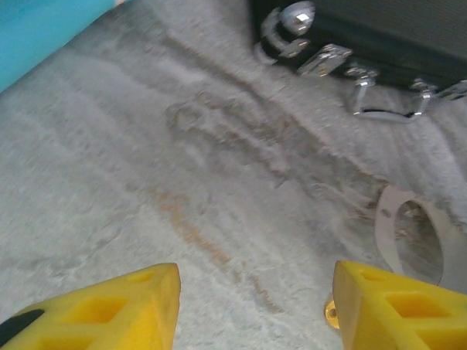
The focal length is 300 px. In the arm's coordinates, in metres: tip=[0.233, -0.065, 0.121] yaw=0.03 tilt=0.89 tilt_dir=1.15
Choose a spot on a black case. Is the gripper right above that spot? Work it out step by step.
Black case: at (414, 33)
Spot straight below the gripper: (169, 272)
Gap right in the picture ≈ 0.185 m
Gap up in the picture ≈ 0.205 m
Picture right, in the arm's axes = (cos(yaw), sin(yaw)) = (cos(0.03), sin(0.03)) = (1.000, 0.030)
Picture up, in the arm's axes = (-sin(yaw), cos(yaw)) = (-0.030, 1.000)
Move = gap right · picture right + gap up · picture up = 0.185 · (1.000, 0.030) + 0.205 · (-0.030, 1.000) = (0.179, 0.211) m
Goal = tip + move = (0.233, -0.065) + (0.179, 0.211) = (0.412, 0.146) m
Distance to move = √(0.179² + 0.211²) = 0.277 m
Lined up (within 0.02 m)? 0.277 ≥ 0.02, so no
